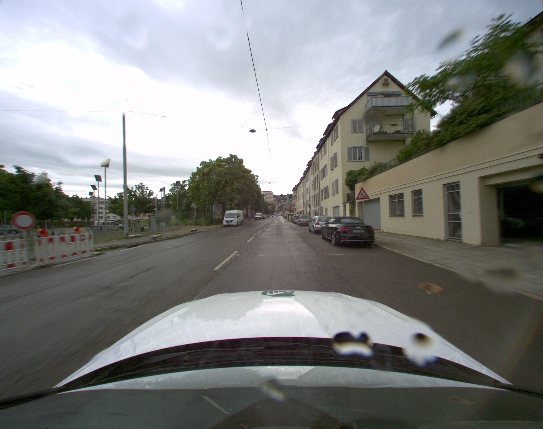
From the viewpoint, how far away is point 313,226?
53.3 feet

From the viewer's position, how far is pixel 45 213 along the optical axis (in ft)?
63.3

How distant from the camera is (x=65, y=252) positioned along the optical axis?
809cm

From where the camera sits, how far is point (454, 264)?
5.75 meters

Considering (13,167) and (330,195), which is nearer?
(13,167)

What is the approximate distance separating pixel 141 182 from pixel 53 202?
11.5 metres

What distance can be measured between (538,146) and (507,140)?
0.92 metres

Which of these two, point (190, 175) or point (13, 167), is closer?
point (13, 167)

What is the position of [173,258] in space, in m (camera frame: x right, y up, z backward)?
(-3.74, -1.65, -7.48)

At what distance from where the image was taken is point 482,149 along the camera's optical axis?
737 cm

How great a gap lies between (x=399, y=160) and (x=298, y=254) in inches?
366

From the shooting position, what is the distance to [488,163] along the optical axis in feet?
23.5

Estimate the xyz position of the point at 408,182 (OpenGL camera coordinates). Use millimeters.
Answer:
(7595, 1756, -11582)

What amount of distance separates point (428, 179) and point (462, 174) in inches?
71.2

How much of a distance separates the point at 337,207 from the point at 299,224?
18.4 feet

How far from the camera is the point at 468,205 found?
7.94 metres

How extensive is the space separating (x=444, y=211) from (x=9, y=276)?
638 inches

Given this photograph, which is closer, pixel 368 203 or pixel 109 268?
pixel 109 268

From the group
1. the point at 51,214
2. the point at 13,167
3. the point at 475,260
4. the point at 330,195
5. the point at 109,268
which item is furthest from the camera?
the point at 330,195

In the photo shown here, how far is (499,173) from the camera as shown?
23.0ft

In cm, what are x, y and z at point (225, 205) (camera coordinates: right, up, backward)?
(-987, 148, -4027)

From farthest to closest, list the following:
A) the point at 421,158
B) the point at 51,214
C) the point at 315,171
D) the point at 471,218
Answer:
the point at 315,171 > the point at 51,214 > the point at 421,158 > the point at 471,218

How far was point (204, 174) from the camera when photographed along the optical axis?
132 ft
